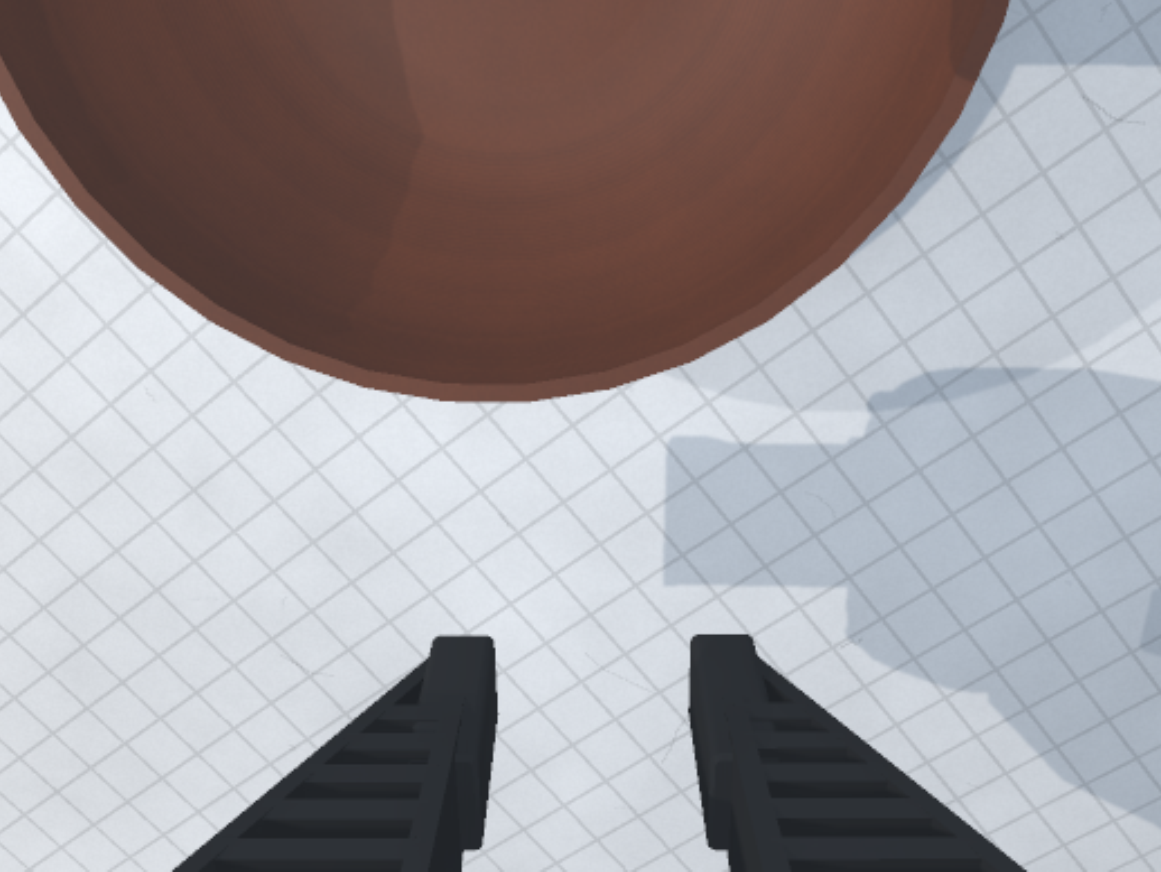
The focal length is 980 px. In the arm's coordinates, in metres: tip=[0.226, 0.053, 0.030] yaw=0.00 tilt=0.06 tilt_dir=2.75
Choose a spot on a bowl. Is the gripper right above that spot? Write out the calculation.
Bowl: at (483, 52)
Where the gripper would land: (610, 426)
Gap right in the image ≈ -0.021 m
Gap up in the image ≈ 0.073 m
Image right, in the arm's axes = (cos(yaw), sin(yaw)) = (cos(0.00), sin(0.00)) = (1.000, 0.000)
Image up, in the arm's axes = (-sin(yaw), cos(yaw)) = (0.000, 1.000)
Move = gap right * image right + gap up * image up = -0.021 * (1.000, 0.000) + 0.073 * (0.000, 1.000) = (-0.021, 0.073) m
New position = tip + move = (0.226, 0.053) + (-0.021, 0.073) = (0.205, 0.126) m
Distance to move = sqrt((-0.021)^2 + 0.073^2) = 0.076 m
Lined up (within 0.02 m)? 0.076 >= 0.02, so no
